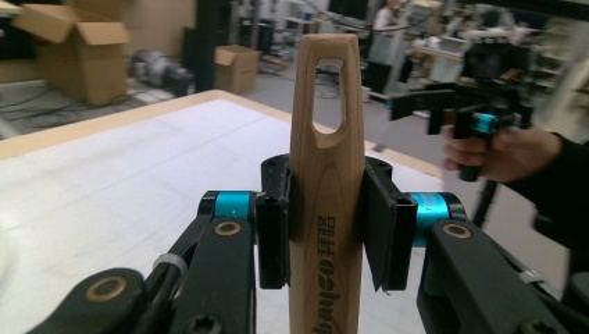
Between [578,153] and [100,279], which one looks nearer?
[100,279]

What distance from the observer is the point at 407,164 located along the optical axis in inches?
23.23

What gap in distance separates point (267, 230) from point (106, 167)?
39.4 cm

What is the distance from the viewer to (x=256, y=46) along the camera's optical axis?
3.993 metres

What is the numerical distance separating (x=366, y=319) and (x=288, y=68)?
173.27 inches

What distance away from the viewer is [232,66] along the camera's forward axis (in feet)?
8.645

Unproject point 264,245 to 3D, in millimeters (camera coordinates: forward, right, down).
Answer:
(72, -7, 19)

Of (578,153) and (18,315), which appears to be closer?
(18,315)

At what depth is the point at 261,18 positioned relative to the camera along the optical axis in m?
4.125

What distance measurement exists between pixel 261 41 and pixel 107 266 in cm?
432.0

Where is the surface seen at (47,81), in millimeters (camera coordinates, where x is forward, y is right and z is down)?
(2100, -1728, -594)

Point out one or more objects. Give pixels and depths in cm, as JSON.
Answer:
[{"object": "wooden utensil handle", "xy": [324, 173], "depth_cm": 7.8}]

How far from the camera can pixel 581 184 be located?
1.033 ft

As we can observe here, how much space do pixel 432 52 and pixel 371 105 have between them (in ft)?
2.765

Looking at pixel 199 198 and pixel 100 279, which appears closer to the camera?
pixel 100 279

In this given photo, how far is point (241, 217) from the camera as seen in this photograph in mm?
77

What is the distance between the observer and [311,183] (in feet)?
0.259

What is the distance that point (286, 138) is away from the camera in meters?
0.571
